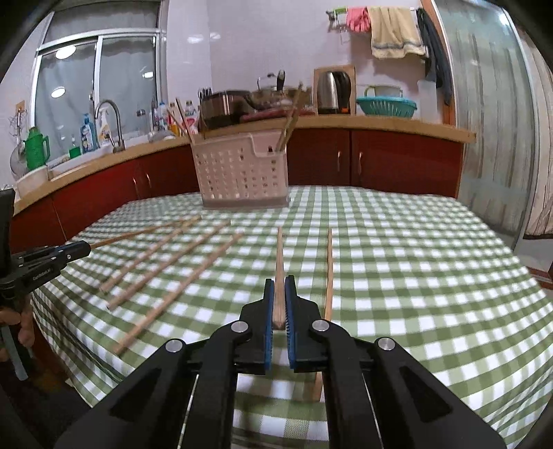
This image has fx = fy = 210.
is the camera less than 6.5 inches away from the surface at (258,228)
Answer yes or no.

no

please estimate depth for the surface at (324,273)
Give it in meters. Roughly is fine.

0.22 meters

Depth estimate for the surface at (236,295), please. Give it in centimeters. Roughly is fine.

20 centimeters

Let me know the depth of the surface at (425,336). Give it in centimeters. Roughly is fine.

13 centimeters

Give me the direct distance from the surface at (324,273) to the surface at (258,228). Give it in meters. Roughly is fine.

0.15 meters

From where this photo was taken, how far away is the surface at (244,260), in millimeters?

256 millimeters

